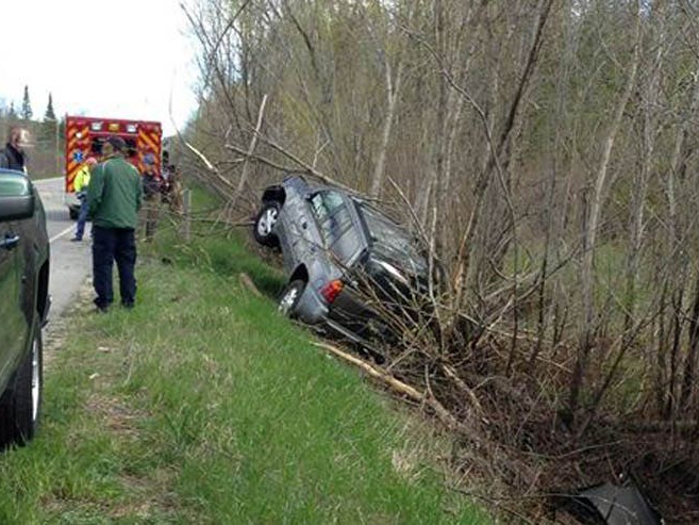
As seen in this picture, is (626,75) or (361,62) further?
(361,62)

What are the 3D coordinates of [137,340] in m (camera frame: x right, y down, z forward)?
(-1.74, 0.64, 7.03)

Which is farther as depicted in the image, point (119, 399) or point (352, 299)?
point (352, 299)

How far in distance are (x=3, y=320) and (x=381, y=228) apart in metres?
7.14

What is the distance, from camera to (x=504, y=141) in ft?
31.6

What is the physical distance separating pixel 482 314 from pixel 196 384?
4476 mm

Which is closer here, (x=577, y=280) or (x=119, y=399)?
(x=119, y=399)

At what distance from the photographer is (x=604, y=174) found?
9.30 meters

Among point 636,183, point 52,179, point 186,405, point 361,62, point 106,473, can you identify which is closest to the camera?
point 106,473

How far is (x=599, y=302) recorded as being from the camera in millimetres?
9107

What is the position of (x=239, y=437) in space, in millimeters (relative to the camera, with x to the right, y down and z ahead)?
(-613, 975, 4808)

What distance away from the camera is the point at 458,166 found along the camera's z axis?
10341mm

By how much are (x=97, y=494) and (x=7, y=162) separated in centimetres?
606

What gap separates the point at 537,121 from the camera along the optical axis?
10.3 metres

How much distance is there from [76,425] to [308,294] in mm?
5431

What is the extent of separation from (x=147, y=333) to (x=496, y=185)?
15.1 ft

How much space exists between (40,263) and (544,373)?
232 inches

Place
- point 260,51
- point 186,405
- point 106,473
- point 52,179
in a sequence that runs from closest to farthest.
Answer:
1. point 106,473
2. point 186,405
3. point 260,51
4. point 52,179

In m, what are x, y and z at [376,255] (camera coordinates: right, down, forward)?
(0.30, -0.08, 9.74)

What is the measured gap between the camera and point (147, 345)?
6.75 metres

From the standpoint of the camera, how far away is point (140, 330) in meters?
7.47

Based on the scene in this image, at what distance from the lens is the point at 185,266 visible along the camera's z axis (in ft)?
41.8

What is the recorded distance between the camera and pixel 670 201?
28.2ft
